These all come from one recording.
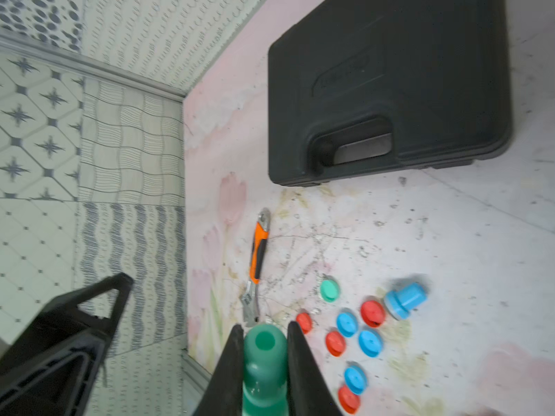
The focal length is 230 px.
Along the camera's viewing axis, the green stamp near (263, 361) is 7.3 centimetres out.
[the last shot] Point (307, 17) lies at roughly 27.4 centimetres from the camera.
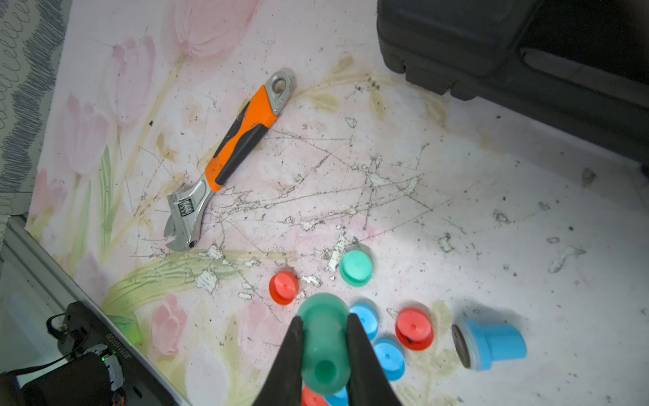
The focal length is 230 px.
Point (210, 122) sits 23.3 centimetres from the camera.
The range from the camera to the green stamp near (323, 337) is 7.8 centimetres.
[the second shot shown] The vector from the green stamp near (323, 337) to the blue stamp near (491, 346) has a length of 12.6 centimetres.
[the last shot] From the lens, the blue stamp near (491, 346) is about 13.8 centimetres away.
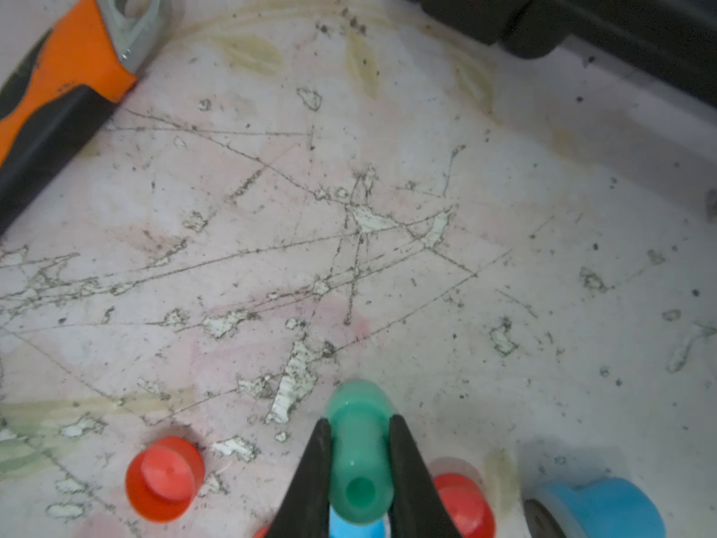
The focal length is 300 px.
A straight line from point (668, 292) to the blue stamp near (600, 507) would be 7.4 centimetres long.
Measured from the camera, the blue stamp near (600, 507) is 9.8 centimetres away.
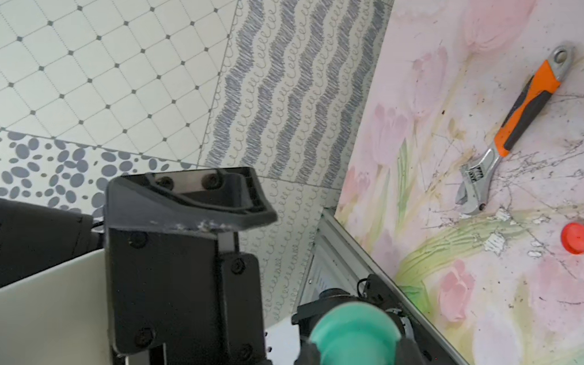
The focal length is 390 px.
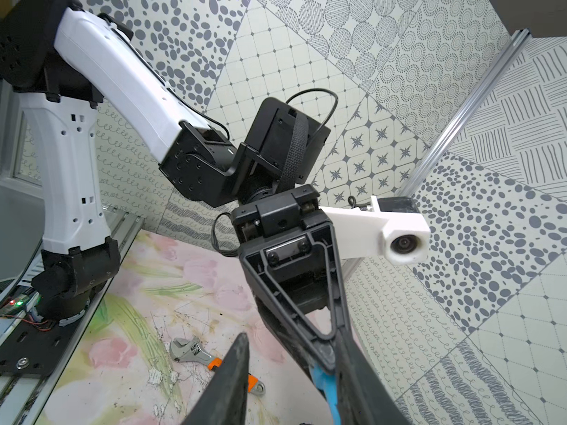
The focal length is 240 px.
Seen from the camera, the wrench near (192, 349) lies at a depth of 47.3 centimetres.
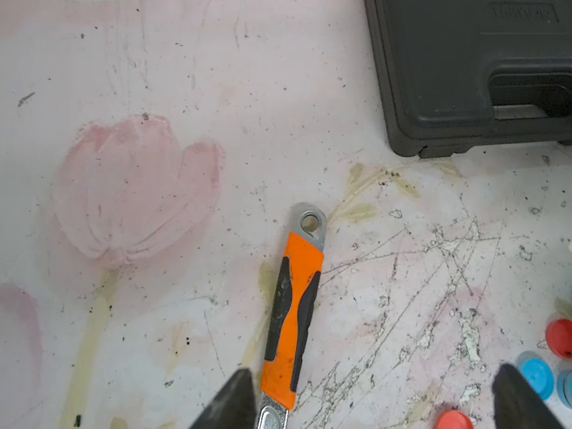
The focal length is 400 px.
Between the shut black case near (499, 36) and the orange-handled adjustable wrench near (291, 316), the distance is 25.1 centimetres.
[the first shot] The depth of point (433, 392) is 23.7 centimetres.
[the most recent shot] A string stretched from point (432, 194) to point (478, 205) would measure 4.1 centimetres.
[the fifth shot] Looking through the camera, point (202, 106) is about 58.6 centimetres away.
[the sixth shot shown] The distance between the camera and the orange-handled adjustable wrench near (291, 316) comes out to 28.1 centimetres.
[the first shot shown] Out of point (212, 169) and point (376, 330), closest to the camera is point (376, 330).
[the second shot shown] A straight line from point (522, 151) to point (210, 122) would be 26.3 centimetres long.
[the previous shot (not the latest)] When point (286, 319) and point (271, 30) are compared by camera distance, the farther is point (271, 30).
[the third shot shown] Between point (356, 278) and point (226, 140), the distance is 7.1 centimetres.
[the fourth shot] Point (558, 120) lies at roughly 34.6 centimetres from the camera.
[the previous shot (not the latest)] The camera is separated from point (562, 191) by 48.7 centimetres.
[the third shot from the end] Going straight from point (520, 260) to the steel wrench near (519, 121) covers 13.5 centimetres.
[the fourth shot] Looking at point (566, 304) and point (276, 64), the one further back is point (276, 64).
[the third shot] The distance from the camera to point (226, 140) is 11.5 centimetres.
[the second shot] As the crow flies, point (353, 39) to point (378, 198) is 12.2 centimetres.
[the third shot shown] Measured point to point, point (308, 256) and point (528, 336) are 8.7 centimetres apart.
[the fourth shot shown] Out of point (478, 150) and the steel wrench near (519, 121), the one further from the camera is point (478, 150).
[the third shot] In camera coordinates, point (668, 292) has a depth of 11.1 centimetres.
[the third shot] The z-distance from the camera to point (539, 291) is 11.3 centimetres.
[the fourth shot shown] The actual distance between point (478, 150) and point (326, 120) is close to 34.1 centimetres.
